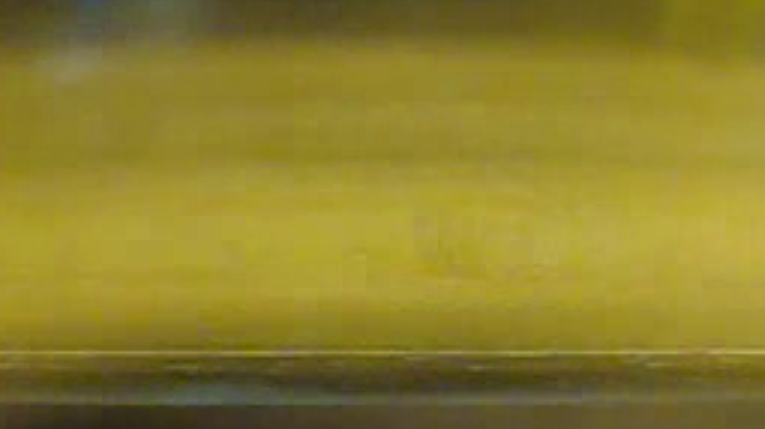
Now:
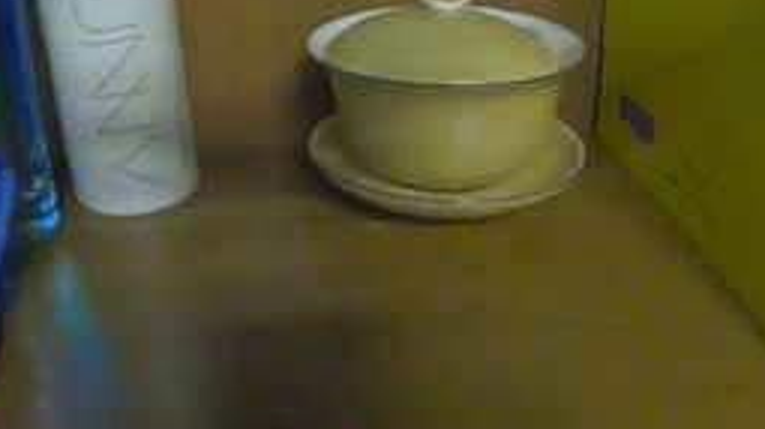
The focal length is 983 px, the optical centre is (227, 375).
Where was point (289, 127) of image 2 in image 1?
out of view
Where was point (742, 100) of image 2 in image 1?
out of view
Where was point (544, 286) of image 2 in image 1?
out of view
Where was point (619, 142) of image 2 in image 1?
out of view
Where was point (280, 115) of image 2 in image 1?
out of view
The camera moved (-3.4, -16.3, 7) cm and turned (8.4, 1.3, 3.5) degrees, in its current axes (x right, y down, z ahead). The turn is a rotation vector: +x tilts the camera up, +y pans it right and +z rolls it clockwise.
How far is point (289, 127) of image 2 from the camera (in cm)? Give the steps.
Match in image 1: out of view, so can't triangulate
Estimated depth ~ 45.5 cm
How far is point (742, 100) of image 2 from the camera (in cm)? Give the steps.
Match in image 1: out of view, so can't triangulate
Estimated depth ~ 30.3 cm
